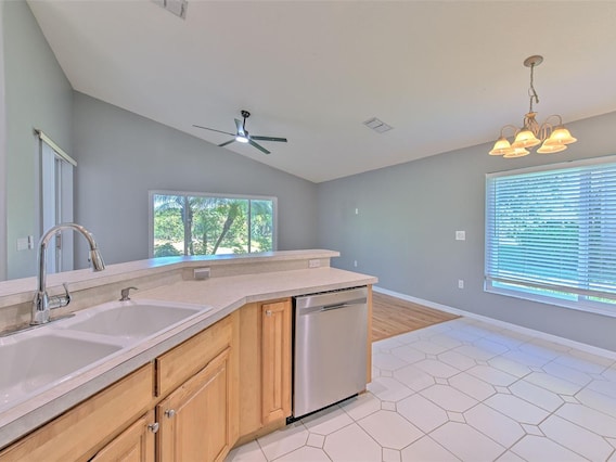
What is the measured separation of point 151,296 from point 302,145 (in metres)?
3.97

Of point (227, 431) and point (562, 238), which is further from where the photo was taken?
point (562, 238)

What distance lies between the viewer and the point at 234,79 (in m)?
3.20

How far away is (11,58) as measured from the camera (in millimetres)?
2439

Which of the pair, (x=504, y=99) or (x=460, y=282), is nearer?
(x=504, y=99)

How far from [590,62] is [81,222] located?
6660 millimetres

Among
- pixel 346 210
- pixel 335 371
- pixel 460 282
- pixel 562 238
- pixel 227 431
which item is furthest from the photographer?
pixel 346 210

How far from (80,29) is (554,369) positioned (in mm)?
5859

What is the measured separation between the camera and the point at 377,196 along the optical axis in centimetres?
531

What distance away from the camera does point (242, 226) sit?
621cm

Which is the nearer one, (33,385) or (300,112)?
(33,385)

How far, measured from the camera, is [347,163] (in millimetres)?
5302

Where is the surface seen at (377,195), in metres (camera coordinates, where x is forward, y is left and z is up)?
(5.31, -1.34, 0.68)

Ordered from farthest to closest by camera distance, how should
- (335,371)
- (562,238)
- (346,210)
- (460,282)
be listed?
(346,210) → (460,282) → (562,238) → (335,371)

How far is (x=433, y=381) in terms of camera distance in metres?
2.29

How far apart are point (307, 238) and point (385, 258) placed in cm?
248

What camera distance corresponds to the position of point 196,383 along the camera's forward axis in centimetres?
118

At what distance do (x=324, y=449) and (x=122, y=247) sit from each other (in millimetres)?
4980

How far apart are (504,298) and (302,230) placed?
14.7ft

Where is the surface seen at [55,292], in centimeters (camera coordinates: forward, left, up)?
(111, 104, -25)

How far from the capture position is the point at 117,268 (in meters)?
1.55

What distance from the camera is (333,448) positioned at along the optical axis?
1.58 metres

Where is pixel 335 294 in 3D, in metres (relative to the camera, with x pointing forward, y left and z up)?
(1.81, -0.18, -0.42)
